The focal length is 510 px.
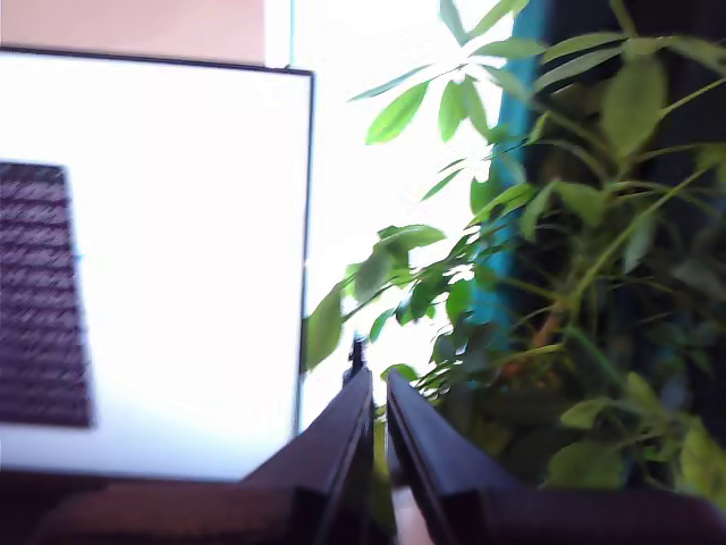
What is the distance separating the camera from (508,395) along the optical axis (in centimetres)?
37.4

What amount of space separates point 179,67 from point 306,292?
0.165 meters

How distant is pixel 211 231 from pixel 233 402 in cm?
13.7

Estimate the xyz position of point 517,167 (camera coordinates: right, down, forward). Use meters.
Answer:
(0.118, -0.084, 0.412)

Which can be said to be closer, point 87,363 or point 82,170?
point 82,170

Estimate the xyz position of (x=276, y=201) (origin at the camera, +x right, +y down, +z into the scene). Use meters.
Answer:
(-0.062, -0.047, 0.344)

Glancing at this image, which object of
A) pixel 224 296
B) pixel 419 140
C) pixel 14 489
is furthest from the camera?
pixel 14 489

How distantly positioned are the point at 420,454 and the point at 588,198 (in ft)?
1.074

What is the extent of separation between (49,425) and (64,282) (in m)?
0.124

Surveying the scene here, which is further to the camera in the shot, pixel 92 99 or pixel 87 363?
pixel 87 363

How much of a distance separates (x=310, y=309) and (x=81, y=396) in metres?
0.189

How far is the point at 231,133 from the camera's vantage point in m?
0.330

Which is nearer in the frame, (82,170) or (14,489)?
(82,170)

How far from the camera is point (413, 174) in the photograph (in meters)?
0.468

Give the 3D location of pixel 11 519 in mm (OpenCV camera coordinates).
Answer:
(-350, 242, 502)

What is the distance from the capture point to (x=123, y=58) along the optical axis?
0.320 meters

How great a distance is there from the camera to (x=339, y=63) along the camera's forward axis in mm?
446

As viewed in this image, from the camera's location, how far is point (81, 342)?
378 millimetres

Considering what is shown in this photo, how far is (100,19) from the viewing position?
15.78 inches

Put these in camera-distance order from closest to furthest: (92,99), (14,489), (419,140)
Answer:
(92,99) → (419,140) → (14,489)

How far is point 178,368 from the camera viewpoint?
1.269ft

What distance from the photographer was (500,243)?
44.1 centimetres

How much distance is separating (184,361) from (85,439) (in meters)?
0.110
